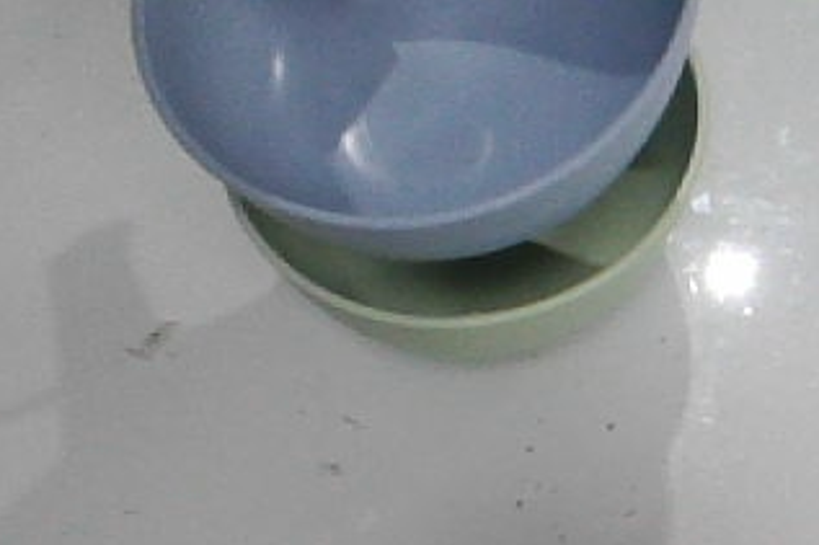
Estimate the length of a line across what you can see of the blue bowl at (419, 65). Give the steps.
Physical size ≈ 12.8 cm
Opposite edges: (140, 65), (680, 65)
Apparent size = 680 - 140 = 540 px
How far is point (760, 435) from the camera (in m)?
0.372
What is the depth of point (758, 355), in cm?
38.3
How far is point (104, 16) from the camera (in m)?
0.452
